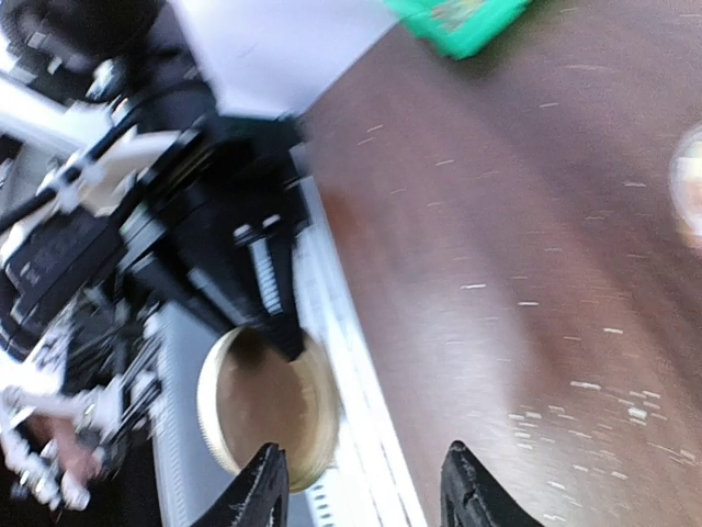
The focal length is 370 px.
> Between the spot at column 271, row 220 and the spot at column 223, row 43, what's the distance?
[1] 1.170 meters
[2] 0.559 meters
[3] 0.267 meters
[2]
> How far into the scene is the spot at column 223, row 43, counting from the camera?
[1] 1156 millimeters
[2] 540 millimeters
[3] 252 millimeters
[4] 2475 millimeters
[2]
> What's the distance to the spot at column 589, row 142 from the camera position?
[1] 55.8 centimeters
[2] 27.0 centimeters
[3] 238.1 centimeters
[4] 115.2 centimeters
[2]
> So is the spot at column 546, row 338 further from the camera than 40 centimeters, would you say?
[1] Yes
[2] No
[2]
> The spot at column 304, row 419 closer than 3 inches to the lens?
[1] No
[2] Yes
[1]
